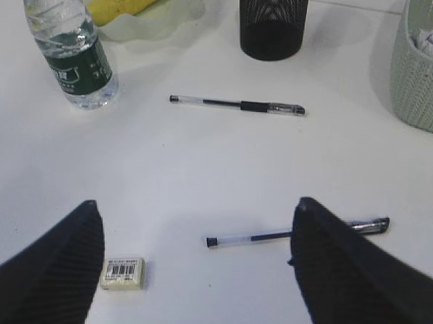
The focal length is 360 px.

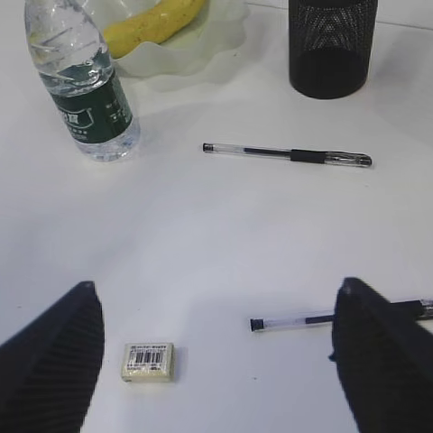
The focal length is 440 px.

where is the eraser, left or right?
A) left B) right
A)
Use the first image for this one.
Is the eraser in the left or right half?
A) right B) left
B)
